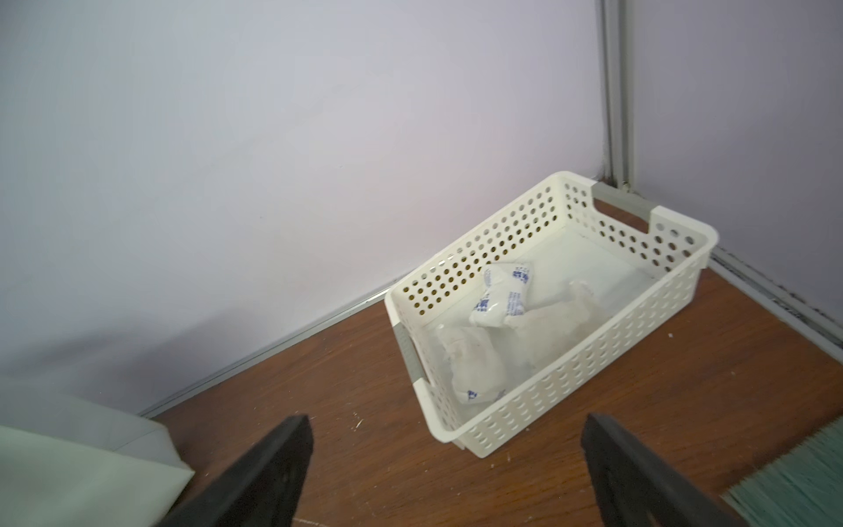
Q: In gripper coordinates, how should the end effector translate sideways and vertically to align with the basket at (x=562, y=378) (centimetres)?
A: 11.1 cm to the right, 11.2 cm down
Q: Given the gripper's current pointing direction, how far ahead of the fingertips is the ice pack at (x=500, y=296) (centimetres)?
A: 25.2 cm
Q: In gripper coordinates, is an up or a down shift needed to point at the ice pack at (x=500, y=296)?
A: down
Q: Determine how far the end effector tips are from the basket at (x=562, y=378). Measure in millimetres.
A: 205 mm
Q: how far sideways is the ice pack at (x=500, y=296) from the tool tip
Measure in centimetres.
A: 8.0 cm to the right
